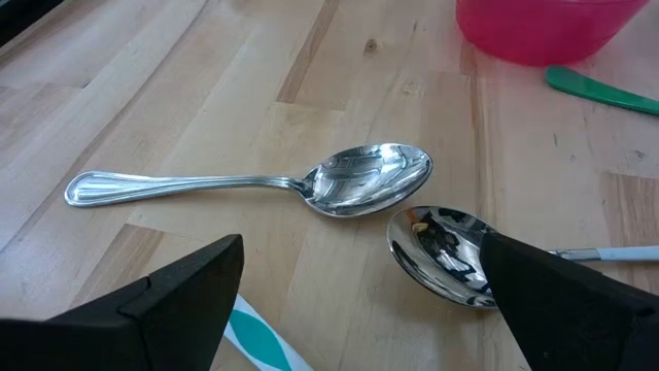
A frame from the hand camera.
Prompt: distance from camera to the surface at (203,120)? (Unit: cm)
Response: Roughly 20 centimeters

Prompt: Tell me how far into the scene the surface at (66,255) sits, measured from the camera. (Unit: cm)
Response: Roughly 15 centimeters

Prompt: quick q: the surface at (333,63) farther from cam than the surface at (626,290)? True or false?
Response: True

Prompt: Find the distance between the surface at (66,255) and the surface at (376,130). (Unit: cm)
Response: Roughly 17 centimeters

